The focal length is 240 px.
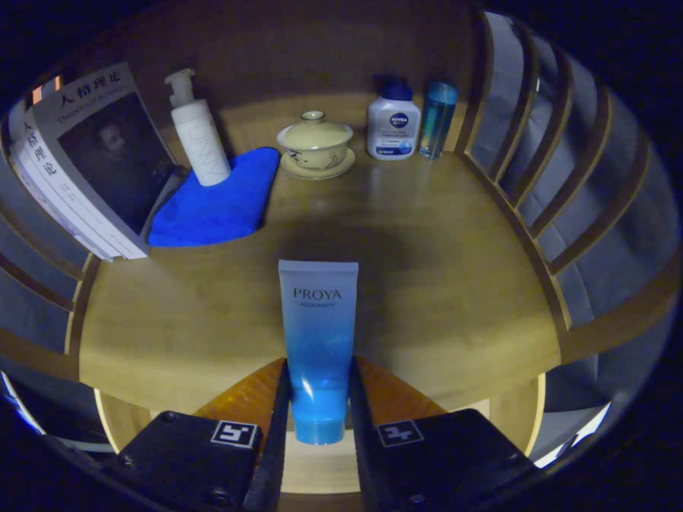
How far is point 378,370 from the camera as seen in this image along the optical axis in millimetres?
116

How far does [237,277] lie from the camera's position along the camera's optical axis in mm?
198

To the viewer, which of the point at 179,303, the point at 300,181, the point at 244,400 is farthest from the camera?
the point at 300,181

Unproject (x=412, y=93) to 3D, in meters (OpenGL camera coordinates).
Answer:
(0.086, 0.214, -0.209)

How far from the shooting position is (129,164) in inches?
6.63

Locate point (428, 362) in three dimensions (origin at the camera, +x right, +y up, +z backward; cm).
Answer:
(6.6, -8.9, -15.8)

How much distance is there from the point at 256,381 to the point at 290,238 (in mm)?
151

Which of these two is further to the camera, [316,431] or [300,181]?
[300,181]

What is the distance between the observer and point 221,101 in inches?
7.95

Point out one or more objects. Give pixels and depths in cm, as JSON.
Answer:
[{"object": "blue tube", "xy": [317, 343], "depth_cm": 11.6}, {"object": "saucer", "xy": [319, 174], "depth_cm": 25.9}, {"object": "tabletop", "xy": [438, 268], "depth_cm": 20.5}]

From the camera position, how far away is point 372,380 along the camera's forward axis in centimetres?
10.5

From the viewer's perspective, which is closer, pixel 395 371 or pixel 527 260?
pixel 395 371

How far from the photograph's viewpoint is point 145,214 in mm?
209

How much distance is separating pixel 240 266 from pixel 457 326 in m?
0.19

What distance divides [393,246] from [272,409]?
0.18 m

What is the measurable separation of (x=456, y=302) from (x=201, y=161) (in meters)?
0.31

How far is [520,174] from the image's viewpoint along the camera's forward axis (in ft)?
0.67

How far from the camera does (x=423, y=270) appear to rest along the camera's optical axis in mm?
203
